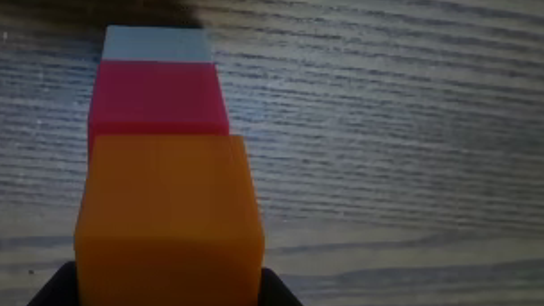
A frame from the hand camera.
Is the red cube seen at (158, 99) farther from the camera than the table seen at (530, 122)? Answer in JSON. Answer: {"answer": false}
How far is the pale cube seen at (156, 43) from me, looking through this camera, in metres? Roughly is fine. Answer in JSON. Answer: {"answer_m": 0.13}
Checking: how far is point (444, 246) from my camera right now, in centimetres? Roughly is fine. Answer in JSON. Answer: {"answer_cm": 20}
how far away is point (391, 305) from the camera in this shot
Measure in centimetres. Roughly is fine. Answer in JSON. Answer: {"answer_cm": 21}
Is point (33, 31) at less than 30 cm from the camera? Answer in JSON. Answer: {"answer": true}
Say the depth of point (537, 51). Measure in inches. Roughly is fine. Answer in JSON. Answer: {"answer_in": 7}
